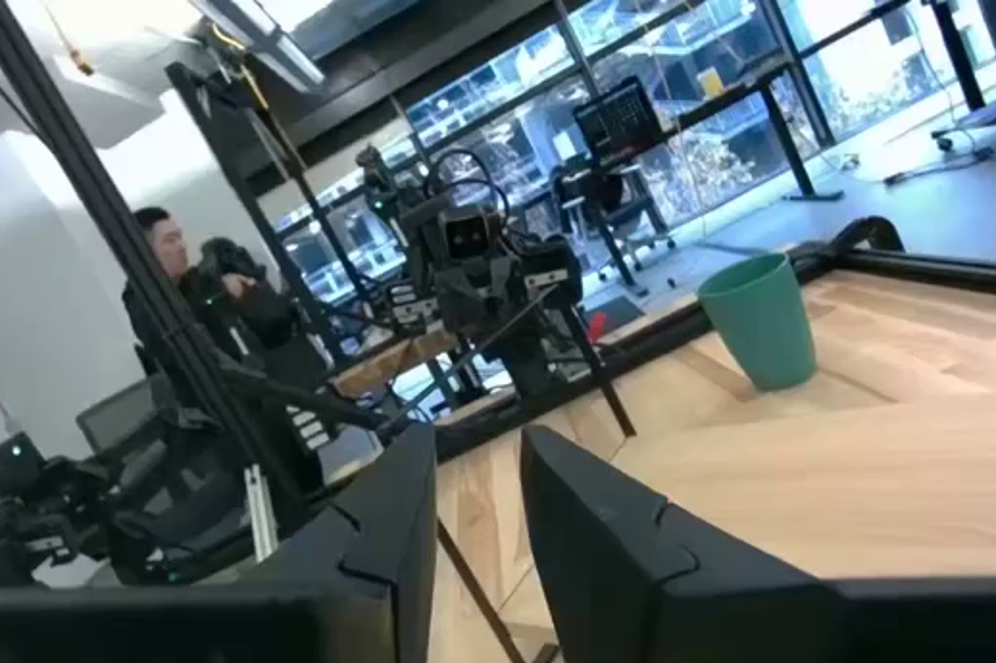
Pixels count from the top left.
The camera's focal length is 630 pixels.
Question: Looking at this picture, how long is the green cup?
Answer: I'd guess 11.5 centimetres.

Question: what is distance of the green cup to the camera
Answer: That's 50.5 centimetres.

